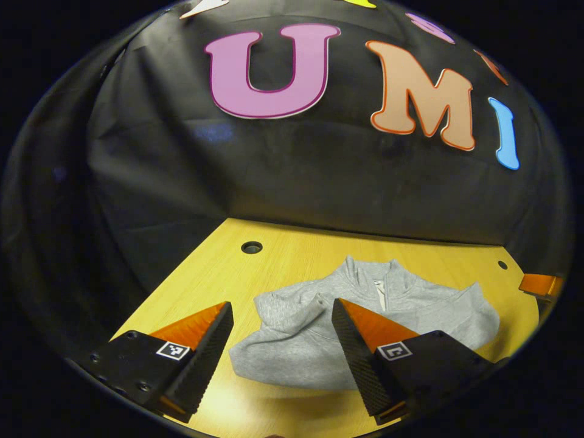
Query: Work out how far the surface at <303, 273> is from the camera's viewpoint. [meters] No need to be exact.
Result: Around 0.39 meters.
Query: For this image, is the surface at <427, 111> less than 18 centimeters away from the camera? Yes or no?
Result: No
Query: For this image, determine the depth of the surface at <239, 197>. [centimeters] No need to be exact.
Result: The depth is 47 centimeters.
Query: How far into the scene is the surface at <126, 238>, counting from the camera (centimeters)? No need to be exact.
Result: Maybe 46 centimeters.
